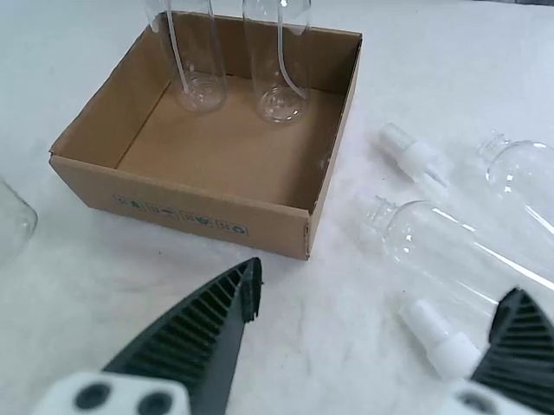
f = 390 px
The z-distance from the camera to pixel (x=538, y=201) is 25.0 cm.
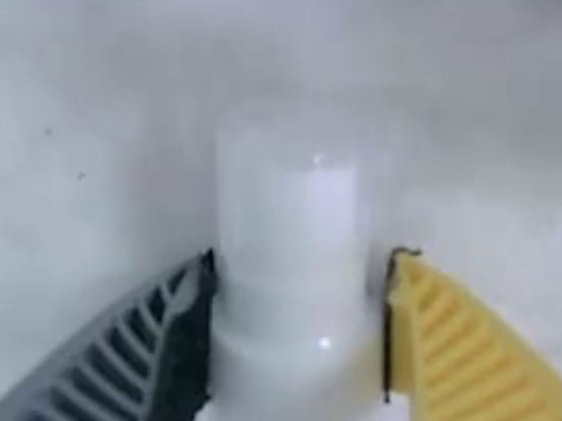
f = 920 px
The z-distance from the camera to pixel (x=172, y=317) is 11.3 cm.
